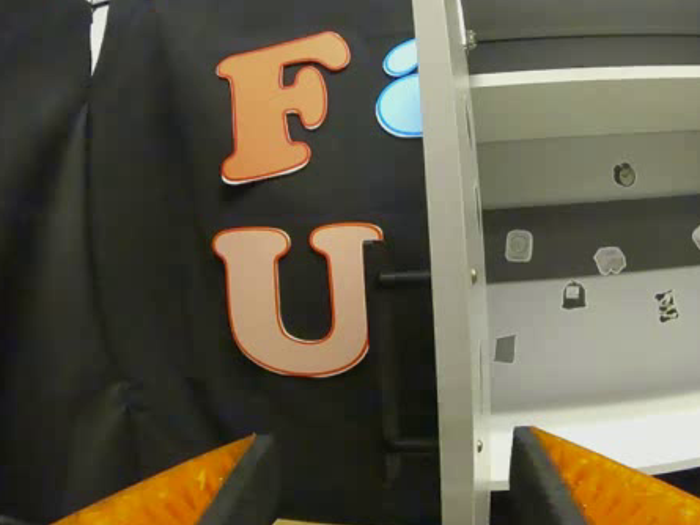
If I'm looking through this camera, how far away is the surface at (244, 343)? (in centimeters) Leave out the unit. 93.4
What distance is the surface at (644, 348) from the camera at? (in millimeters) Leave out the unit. 620
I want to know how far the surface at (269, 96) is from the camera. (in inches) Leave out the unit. 35.1
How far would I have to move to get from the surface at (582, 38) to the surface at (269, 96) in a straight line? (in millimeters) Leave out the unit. 571
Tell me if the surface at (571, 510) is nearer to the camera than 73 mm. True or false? false
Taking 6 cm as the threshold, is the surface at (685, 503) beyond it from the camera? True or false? true
